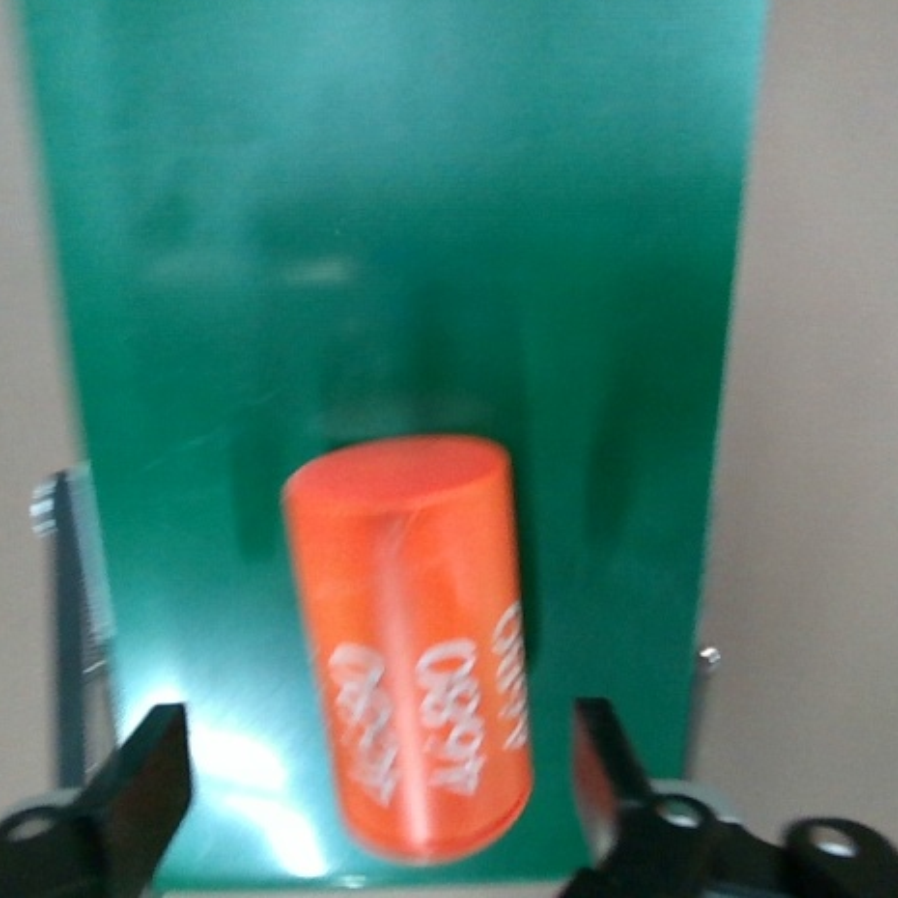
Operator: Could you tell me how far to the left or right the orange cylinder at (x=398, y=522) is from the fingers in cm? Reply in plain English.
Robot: 0.4 cm to the right or so.
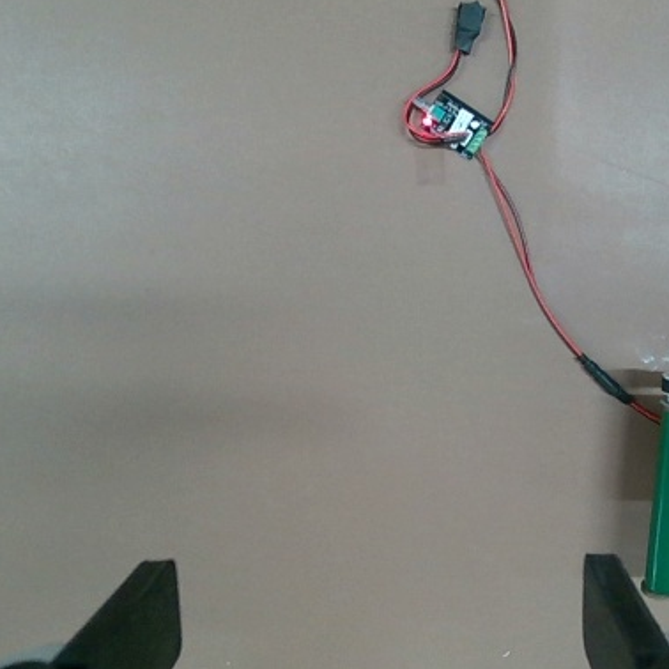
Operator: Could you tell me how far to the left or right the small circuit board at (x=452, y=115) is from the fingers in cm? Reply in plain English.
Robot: 2.8 cm to the right or so.
